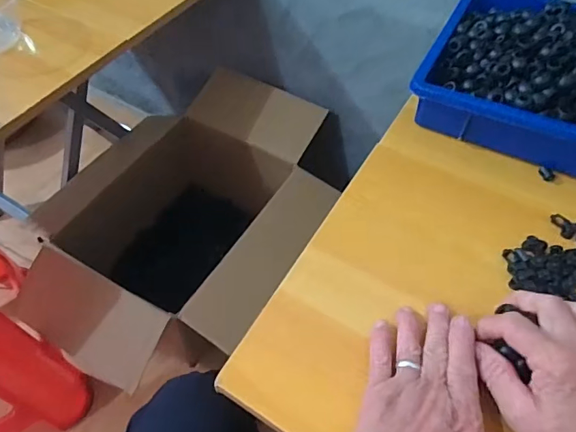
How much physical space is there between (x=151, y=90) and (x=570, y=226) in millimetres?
1075

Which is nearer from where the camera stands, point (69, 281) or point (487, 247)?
point (487, 247)

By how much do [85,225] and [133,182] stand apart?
0.134 metres

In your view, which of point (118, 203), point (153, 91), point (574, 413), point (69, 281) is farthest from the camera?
point (153, 91)

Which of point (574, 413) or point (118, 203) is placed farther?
point (118, 203)

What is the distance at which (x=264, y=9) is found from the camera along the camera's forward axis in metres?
0.797

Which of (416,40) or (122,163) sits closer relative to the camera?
(416,40)

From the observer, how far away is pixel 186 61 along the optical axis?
104.7 cm

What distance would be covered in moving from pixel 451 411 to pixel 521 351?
0.211 ft

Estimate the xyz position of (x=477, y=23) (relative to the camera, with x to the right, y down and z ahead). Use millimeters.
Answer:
(212, -221, 536)

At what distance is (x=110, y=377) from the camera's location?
649 millimetres

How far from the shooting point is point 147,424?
1.251 feet

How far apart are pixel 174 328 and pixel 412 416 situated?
41.9cm

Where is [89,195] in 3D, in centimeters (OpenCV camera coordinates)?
(-36.2, -3.8, 77.8)

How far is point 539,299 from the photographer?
1.145ft

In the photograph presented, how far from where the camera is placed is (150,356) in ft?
2.074

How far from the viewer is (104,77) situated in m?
1.202

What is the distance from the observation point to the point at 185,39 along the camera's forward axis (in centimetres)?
101.0

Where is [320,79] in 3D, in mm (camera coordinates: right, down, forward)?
(53, -254, 840)

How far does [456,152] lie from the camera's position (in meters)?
0.480

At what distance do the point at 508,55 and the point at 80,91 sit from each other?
26.60 inches

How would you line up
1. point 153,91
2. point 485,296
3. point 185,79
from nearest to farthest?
point 485,296 → point 185,79 → point 153,91

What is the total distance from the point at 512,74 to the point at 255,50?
1.695ft
